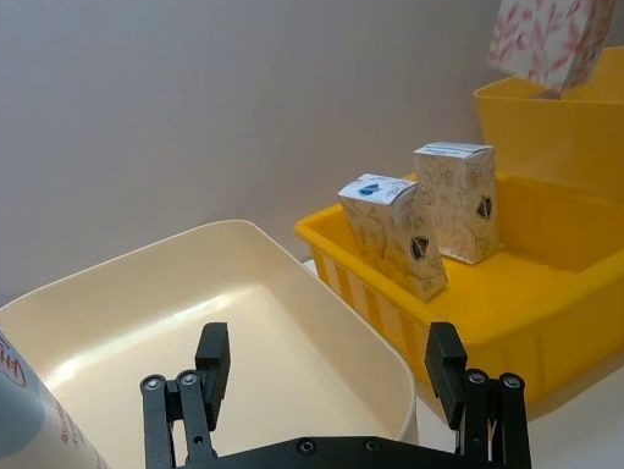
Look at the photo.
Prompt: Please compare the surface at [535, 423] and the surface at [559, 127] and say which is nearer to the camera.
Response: the surface at [535, 423]

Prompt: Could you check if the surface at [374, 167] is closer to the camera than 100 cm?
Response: yep

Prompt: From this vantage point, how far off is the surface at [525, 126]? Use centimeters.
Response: roughly 47 cm

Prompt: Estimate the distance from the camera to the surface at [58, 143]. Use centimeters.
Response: roughly 41 cm

